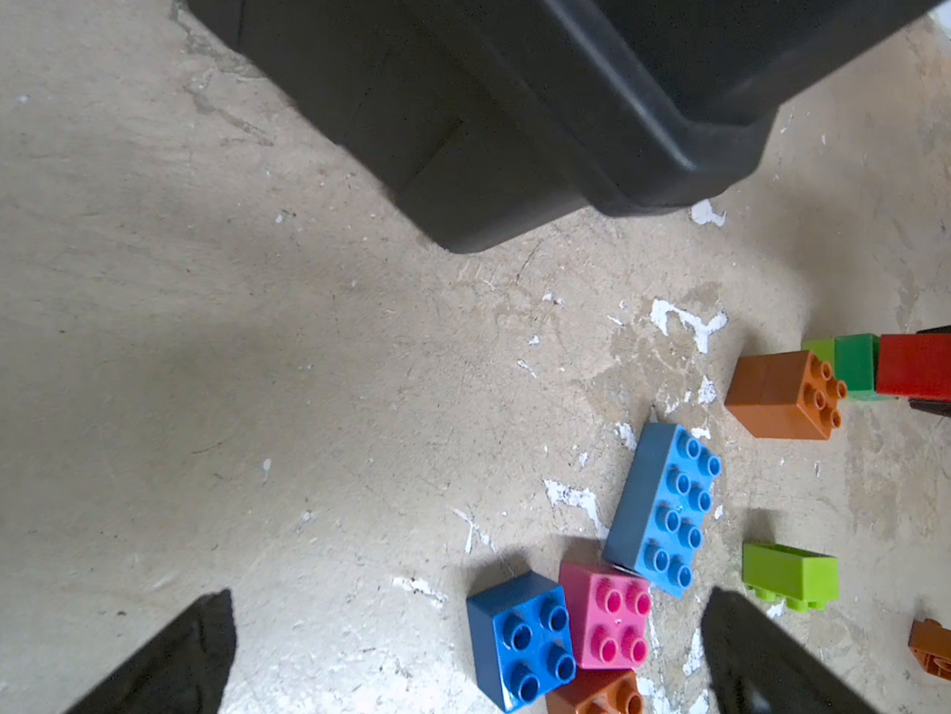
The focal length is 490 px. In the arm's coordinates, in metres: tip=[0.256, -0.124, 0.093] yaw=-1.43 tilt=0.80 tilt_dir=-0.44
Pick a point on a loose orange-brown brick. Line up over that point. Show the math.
Loose orange-brown brick: at (781, 392)
Where the gripper would land: (353, 542)
Offset right in the image ≈ 0.208 m
Offset up in the image ≈ 0.053 m
Image right, in the arm's axes = (cos(yaw), sin(yaw)) = (cos(-1.43), sin(-1.43)) = (0.140, -0.990)
Image up, in the arm's axes = (-sin(yaw), cos(yaw)) = (0.990, 0.140)
Move = offset right × image right + offset up × image up = 0.208 × (0.140, -0.990) + 0.053 × (0.990, 0.140) = (0.082, -0.198) m
Target = tip + move = (0.256, -0.124) + (0.082, -0.198) = (0.338, -0.322) m
Distance to move = √(0.082² + (-0.198)²) = 0.214 m
Lined up to begin with (within 0.02 m)? 0.214 ≥ 0.02, so no
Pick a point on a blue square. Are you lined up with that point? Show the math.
Blue square: at (520, 638)
Where the gripper would land: (353, 542)
Offset right in the image ≈ 0.055 m
Offset up in the image ≈ -0.031 m
Image right, in the arm's axes = (cos(yaw), sin(yaw)) = (cos(-1.43), sin(-1.43)) = (0.140, -0.990)
Image up, in the arm's axes = (-sin(yaw), cos(yaw)) = (0.990, 0.140)
Move = offset right × image right + offset up × image up = 0.055 × (0.140, -0.990) + (-0.031) × (0.990, 0.140) = (-0.023, -0.059) m
Target = tip + move = (0.256, -0.124) + (-0.023, -0.059) = (0.233, -0.183) m
Distance to move = √((-0.023)² + (-0.059)²) = 0.063 m
Lined up (within 0.02 m)? 0.063 ≥ 0.02, so no
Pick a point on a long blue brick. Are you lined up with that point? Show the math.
Long blue brick: at (664, 505)
Where the gripper would land: (353, 542)
Offset right in the image ≈ 0.130 m
Offset up in the image ≈ 0.006 m
Image right, in the arm's axes = (cos(yaw), sin(yaw)) = (cos(-1.43), sin(-1.43)) = (0.140, -0.990)
Image up, in the arm's axes = (-sin(yaw), cos(yaw)) = (0.990, 0.140)
Move = offset right × image right + offset up × image up = 0.130 × (0.140, -0.990) + 0.006 × (0.990, 0.140) = (0.024, -0.128) m
Target = tip + move = (0.256, -0.124) + (0.024, -0.128) = (0.280, -0.252) m
Distance to move = √(0.024² + (-0.128)²) = 0.130 m
Lined up (within 0.02 m)? 0.130 ≥ 0.02, so no
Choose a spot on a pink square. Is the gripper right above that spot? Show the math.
Pink square: at (606, 618)
Where the gripper would land: (353, 542)
Offset right in the image ≈ 0.095 m
Offset up in the image ≈ -0.032 m
Image right, in the arm's axes = (cos(yaw), sin(yaw)) = (cos(-1.43), sin(-1.43)) = (0.140, -0.990)
Image up, in the arm's axes = (-sin(yaw), cos(yaw)) = (0.990, 0.140)
Move = offset right × image right + offset up × image up = 0.095 × (0.140, -0.990) + (-0.032) × (0.990, 0.140) = (-0.018, -0.099) m
Target = tip + move = (0.256, -0.124) + (-0.018, -0.099) = (0.238, -0.223) m
Distance to move = √((-0.018)² + (-0.099)²) = 0.101 m
Lined up (within 0.02 m)? 0.101 ≥ 0.02, so no
